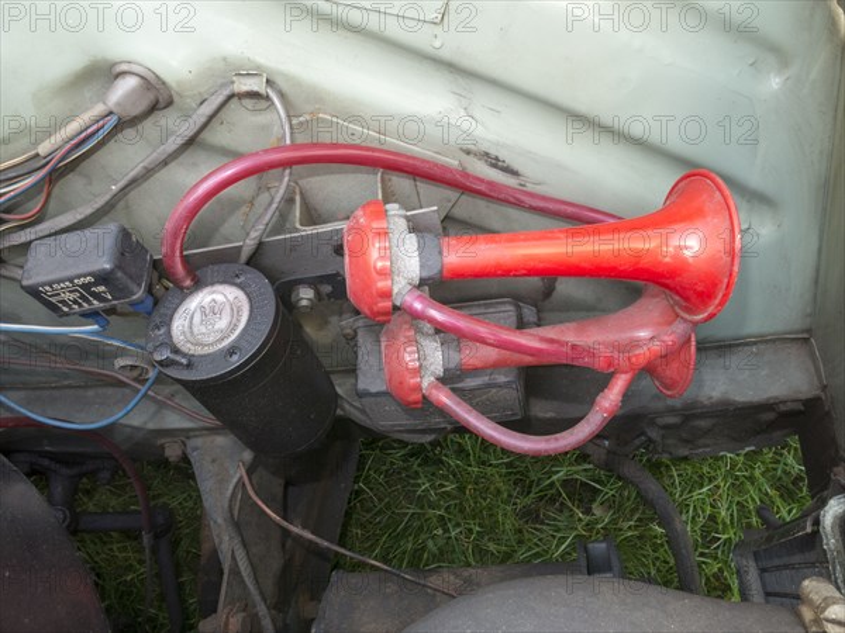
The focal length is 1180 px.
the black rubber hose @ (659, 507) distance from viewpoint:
76.6 centimetres
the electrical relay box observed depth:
59.8 centimetres
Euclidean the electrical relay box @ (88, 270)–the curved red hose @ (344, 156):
14.2 centimetres
